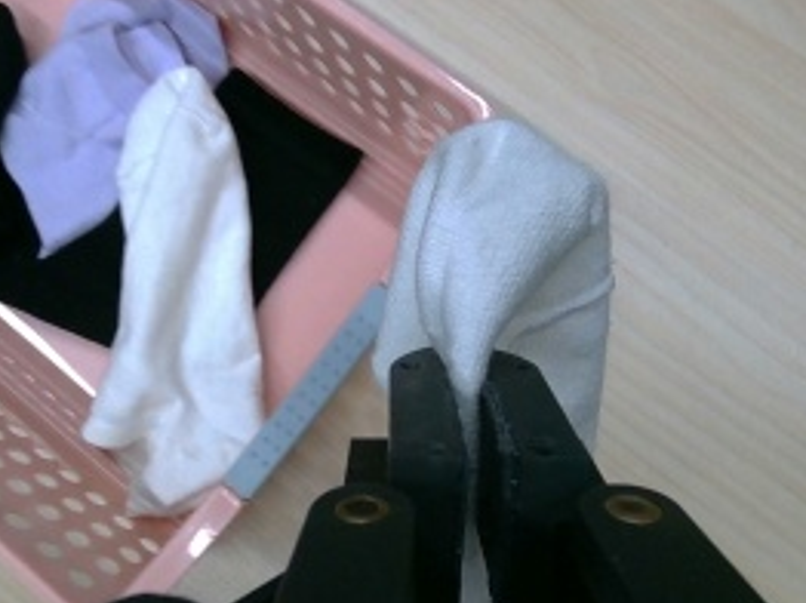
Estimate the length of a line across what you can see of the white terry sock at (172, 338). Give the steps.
Real span ≈ 18.2 cm
Endpoints: (172, 72), (172, 512)
Span in pixels = 512 - 72 = 440 px
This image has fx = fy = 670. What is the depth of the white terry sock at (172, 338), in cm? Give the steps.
Distance from the camera = focal length × real span / span in pixels = 670 × 18.2 / 440 = 27.7 cm
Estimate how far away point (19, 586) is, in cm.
29.6
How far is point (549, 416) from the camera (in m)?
0.09
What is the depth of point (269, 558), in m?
0.29
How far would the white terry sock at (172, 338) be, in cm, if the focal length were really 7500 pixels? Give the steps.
Distance from the camera = focal length × real span / span in pixels = 7500 × 18.2 / 440 = 310.2 cm
